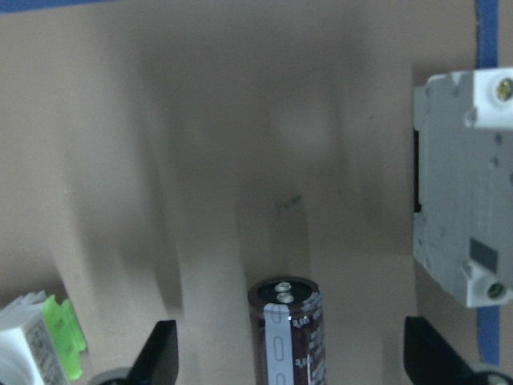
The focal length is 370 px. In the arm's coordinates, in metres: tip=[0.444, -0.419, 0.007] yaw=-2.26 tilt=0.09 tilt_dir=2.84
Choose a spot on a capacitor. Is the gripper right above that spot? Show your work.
Capacitor: pixel (285, 304)
Spot straight below the gripper: (287, 326)
Gap right in the image ~ -0.003 m
Gap up in the image ~ 0.019 m
Image right, in the arm's axes = (cos(yaw), sin(yaw)) = (cos(-2.26), sin(-2.26)) = (-0.636, -0.772)
Image up, in the arm's axes = (-sin(yaw), cos(yaw)) = (0.772, -0.636)
Move = gap right * image right + gap up * image up = -0.003 * (-0.636, -0.772) + 0.019 * (0.772, -0.636) = (0.017, -0.010) m
New position = tip + move = (0.444, -0.419) + (0.017, -0.010) = (0.461, -0.429) m
Length of the move = sqrt(0.017**2 + (-0.010)**2) = 0.01972 m
Lined up (within 0.02 m)? 0.01972 < 0.02, so yes
